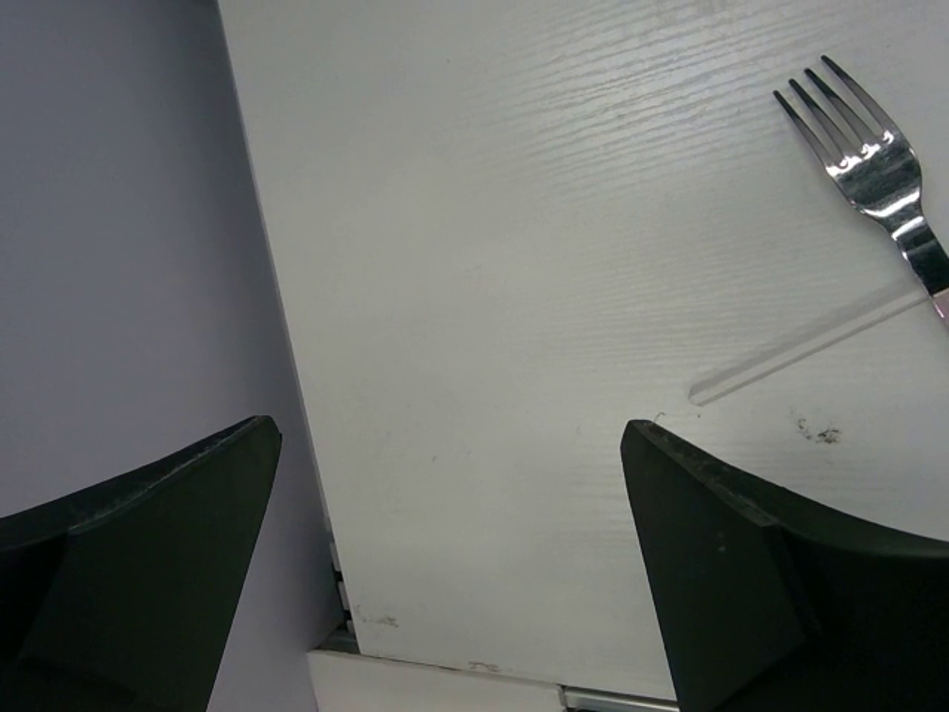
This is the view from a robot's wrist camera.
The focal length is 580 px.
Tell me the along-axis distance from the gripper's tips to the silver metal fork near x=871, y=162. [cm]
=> 11.6
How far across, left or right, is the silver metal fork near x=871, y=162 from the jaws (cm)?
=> right: 15.7
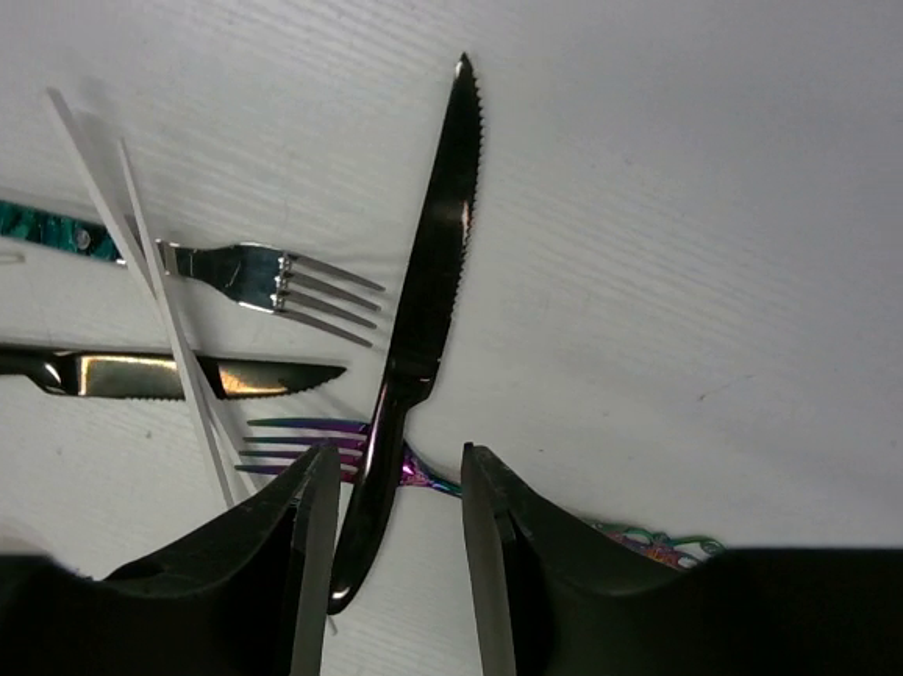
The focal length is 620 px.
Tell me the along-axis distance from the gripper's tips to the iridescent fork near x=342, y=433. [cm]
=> 5.7
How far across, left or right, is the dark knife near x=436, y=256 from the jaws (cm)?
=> right: 1.3
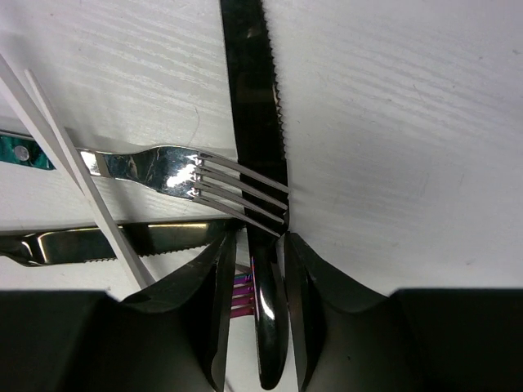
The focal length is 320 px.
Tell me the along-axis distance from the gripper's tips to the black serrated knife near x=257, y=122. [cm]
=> 2.2
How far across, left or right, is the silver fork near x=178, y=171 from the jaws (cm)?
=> left: 3.5
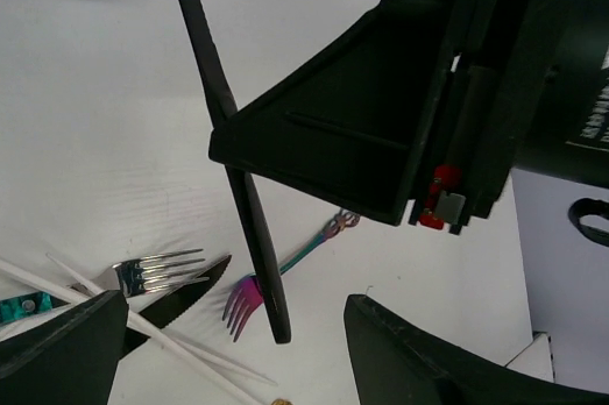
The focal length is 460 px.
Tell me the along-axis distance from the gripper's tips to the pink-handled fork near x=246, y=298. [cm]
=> 11.1
